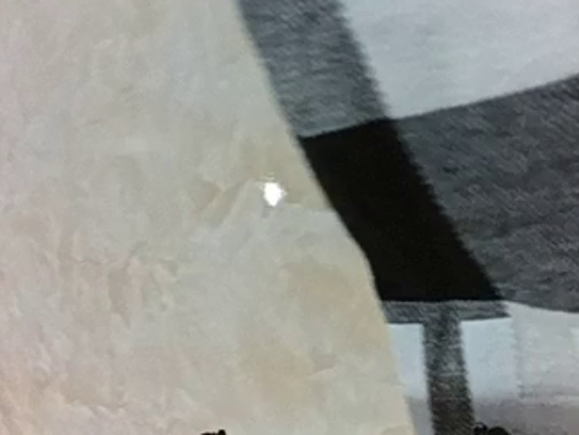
how far is point x=526, y=416 from point x=508, y=91 in real life
[centimetres] -> 5.4cm or so.
closest to cam between point x=52, y=284 and point x=400, y=432? -> Should be point x=400, y=432.
Order point x=164, y=329 and point x=526, y=416 by distance to the camera: which is closest? -> Point x=526, y=416, it seems.
Give me the depth of point x=491, y=210. [centimetres] -> Depth: 7.9cm.
point x=132, y=150 or point x=508, y=91 nearer to camera -> Point x=508, y=91 is nearer the lens.
Give me the direct distance from point x=132, y=150 to point x=164, y=329. [centimetres] -> approx 5.8cm
Determine the distance from point x=400, y=432 to point x=52, y=284. [centimetres] -> I'd say 16.1cm.
